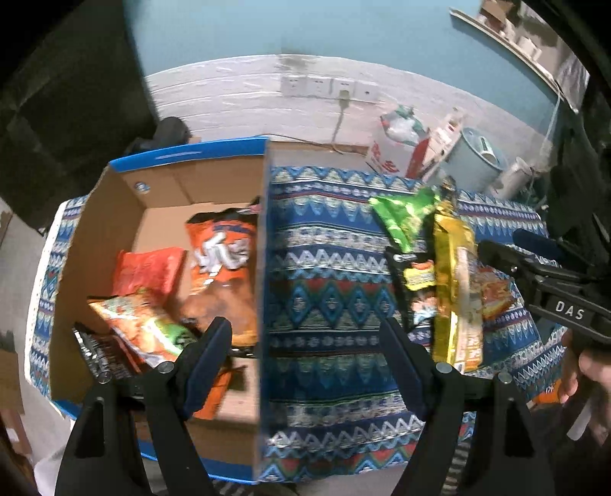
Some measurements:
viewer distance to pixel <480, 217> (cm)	34.4
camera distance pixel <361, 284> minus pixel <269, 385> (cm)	5.8
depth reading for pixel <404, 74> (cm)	57.3
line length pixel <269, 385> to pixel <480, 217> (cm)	44.2
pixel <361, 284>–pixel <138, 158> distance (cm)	32.6
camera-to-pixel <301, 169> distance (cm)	33.5
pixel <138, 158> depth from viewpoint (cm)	22.1
